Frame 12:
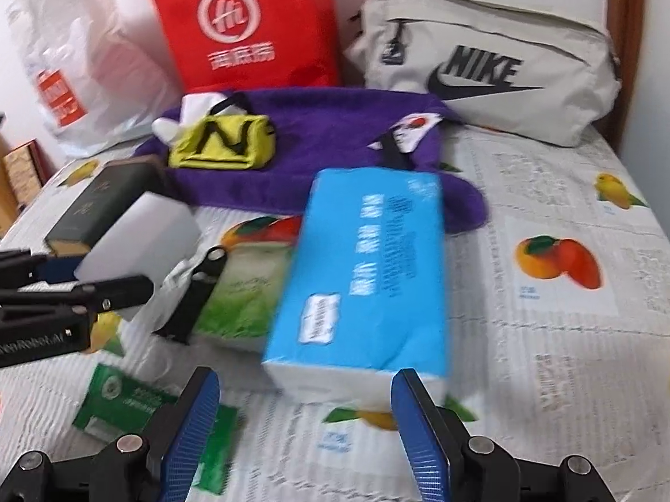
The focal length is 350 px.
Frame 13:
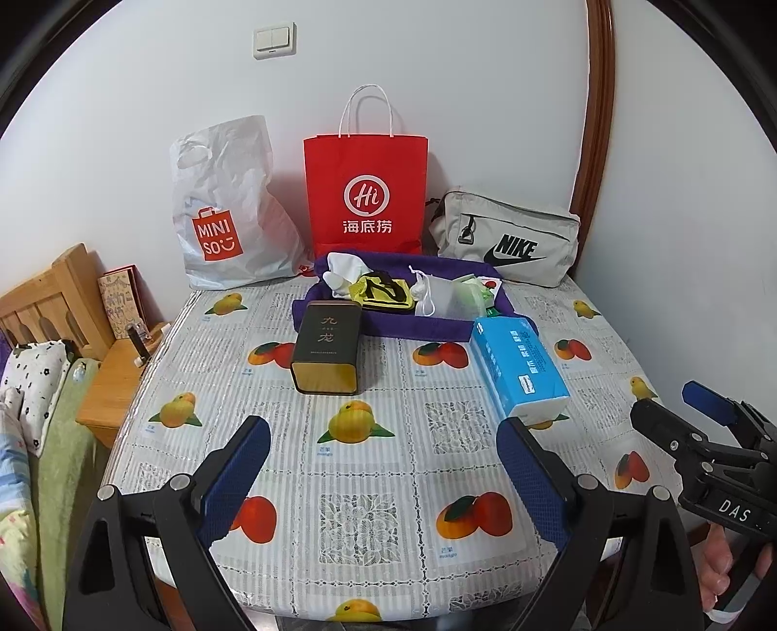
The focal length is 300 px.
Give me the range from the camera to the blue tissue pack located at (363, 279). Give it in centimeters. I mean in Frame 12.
The blue tissue pack located at (363, 279) sits about 17.8cm away.
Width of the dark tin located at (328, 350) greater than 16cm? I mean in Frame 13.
nope
